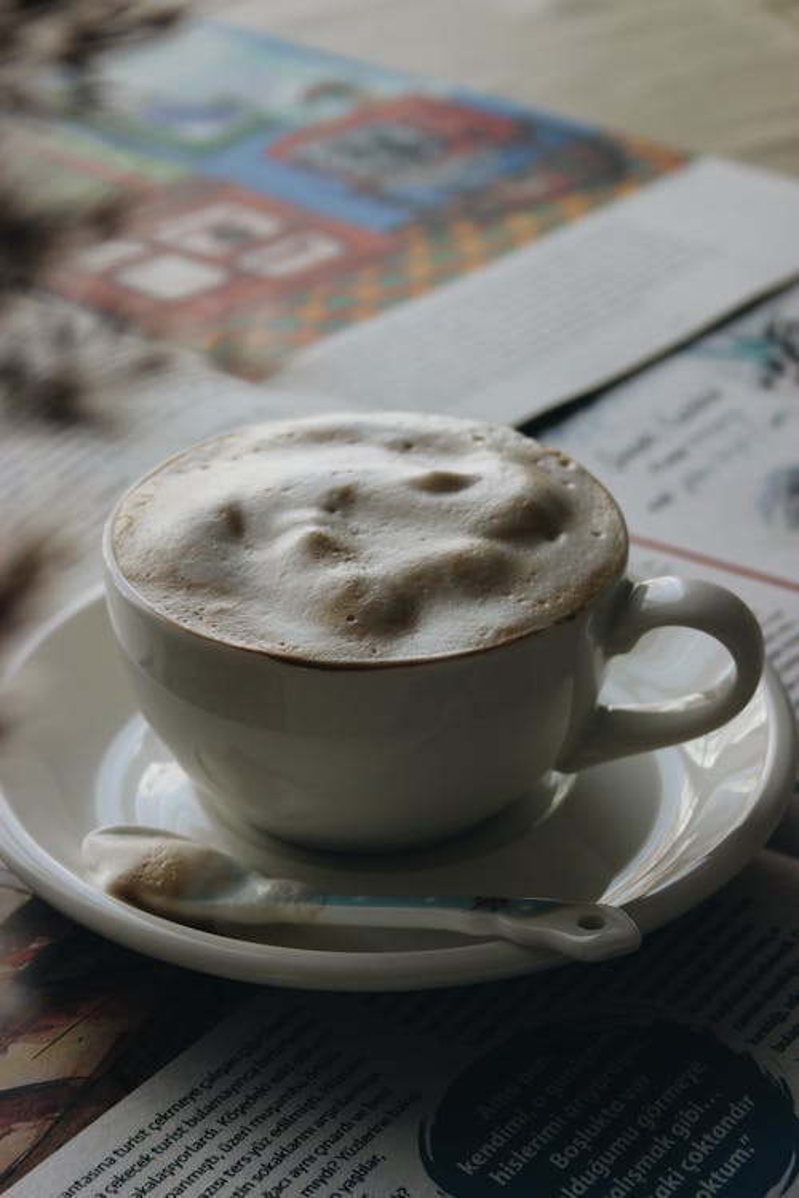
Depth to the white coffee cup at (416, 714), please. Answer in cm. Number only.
40.9
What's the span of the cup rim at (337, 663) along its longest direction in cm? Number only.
9.3
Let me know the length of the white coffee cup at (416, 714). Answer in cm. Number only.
11.4
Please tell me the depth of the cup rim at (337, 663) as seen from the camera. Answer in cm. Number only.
40.1
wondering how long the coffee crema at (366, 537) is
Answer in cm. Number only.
10.0
